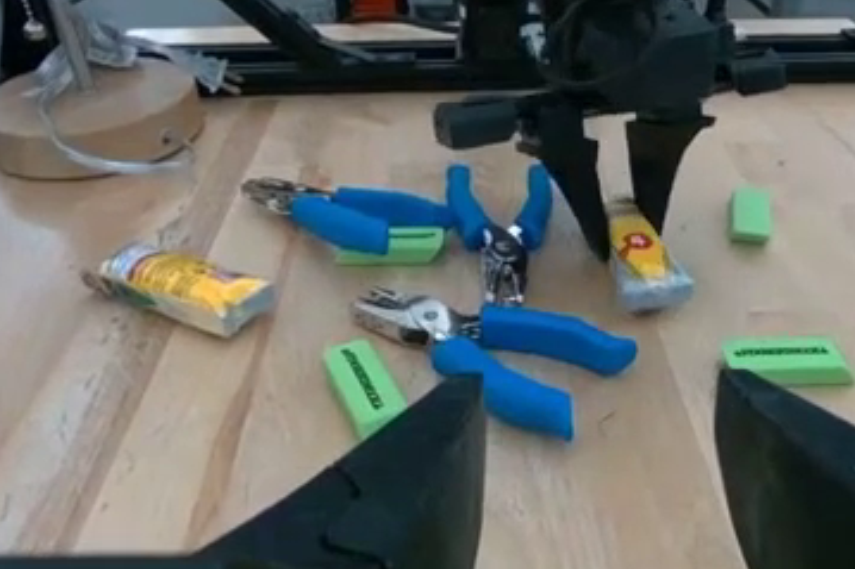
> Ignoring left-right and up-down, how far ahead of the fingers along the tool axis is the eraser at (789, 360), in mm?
210 millimetres
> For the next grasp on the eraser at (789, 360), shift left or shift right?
right
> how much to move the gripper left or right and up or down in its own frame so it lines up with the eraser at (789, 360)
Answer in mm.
right 106 millimetres; down 101 millimetres
